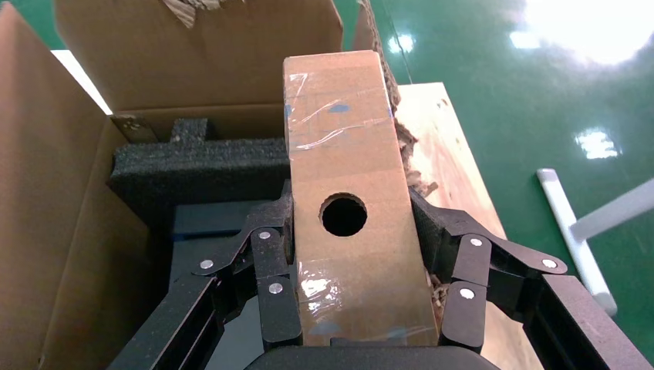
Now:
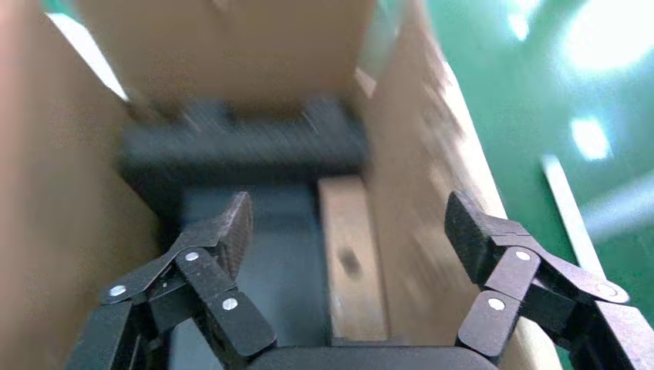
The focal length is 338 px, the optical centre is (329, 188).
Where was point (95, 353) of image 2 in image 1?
on the gripper
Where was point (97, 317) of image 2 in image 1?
on the gripper
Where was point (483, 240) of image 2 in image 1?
on the gripper
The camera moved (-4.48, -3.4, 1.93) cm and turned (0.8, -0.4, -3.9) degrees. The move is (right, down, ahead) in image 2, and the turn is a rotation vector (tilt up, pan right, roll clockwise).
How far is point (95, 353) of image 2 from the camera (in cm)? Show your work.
Same point in image 1: it moves with the camera, so can't triangulate
Estimated depth ≈ 7.1 cm
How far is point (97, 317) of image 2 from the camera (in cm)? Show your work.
Same point in image 1: it moves with the camera, so can't triangulate
Estimated depth ≈ 8.1 cm
